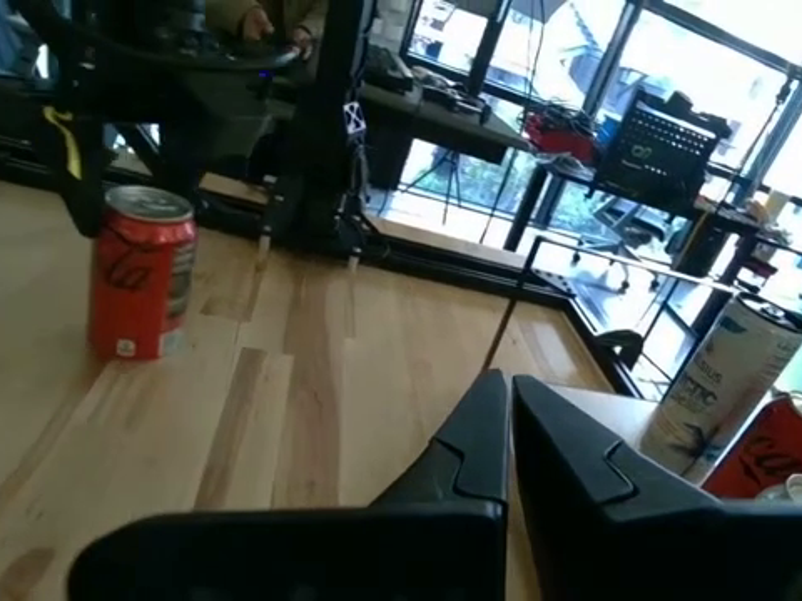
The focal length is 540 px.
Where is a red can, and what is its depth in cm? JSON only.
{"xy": [146, 242], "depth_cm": 36.4}
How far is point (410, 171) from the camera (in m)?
3.630
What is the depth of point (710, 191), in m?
2.968
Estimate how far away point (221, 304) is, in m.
0.515
